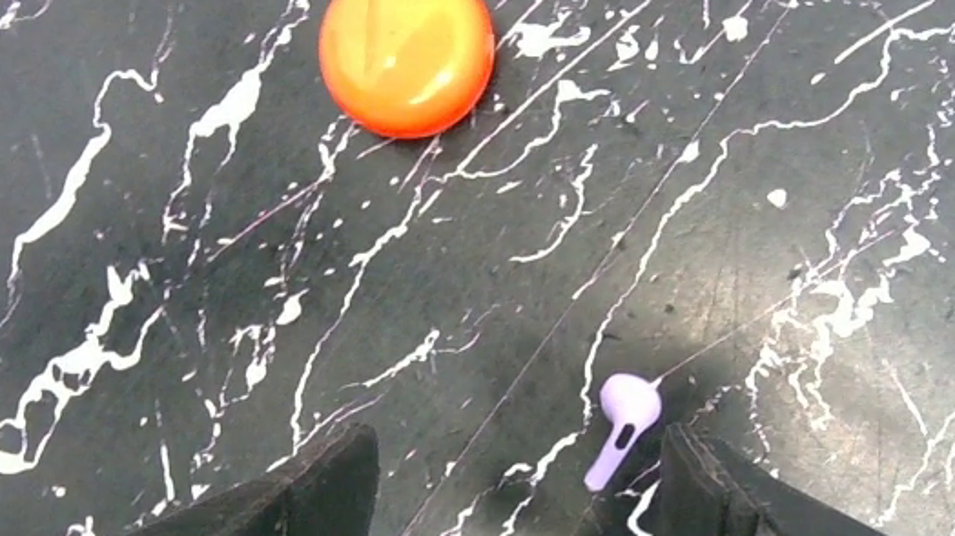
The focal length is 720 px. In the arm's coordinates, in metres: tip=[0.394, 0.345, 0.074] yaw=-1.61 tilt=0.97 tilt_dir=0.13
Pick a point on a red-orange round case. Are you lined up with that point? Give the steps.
Red-orange round case: pixel (407, 46)
Where the gripper would land if it went straight down: (567, 428)
Error right in the image ≈ -0.038 m
Error up in the image ≈ 0.103 m
Image right, in the arm's axes = (cos(yaw), sin(yaw)) = (cos(-1.61), sin(-1.61)) = (-0.039, -0.999)
Image up, in the arm's axes = (-sin(yaw), cos(yaw)) = (0.999, -0.039)
Move = error right × image right + error up × image up = -0.038 × (-0.039, -0.999) + 0.103 × (0.999, -0.039) = (0.104, 0.034) m
Goal = tip + move = (0.394, 0.345) + (0.104, 0.034) = (0.498, 0.379) m
Distance to move = √(0.104² + 0.034²) = 0.109 m
Lined up (within 0.02 m)? 0.109 ≥ 0.02, so no
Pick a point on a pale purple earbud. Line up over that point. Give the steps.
Pale purple earbud: pixel (620, 423)
Where the gripper would land if it went straight down: (567, 428)
Error right in the image ≈ 0.016 m
Error up in the image ≈ 0.002 m
Image right, in the arm's axes = (cos(yaw), sin(yaw)) = (cos(-1.61), sin(-1.61)) = (-0.039, -0.999)
Image up, in the arm's axes = (-sin(yaw), cos(yaw)) = (0.999, -0.039)
Move = error right × image right + error up × image up = 0.016 × (-0.039, -0.999) + 0.002 × (0.999, -0.039) = (0.001, -0.016) m
Goal = tip + move = (0.394, 0.345) + (0.001, -0.016) = (0.395, 0.329) m
Distance to move = √(0.001² + (-0.016)²) = 0.016 m
Lined up before the move (within 0.02 m)? 0.016 < 0.02, so yes
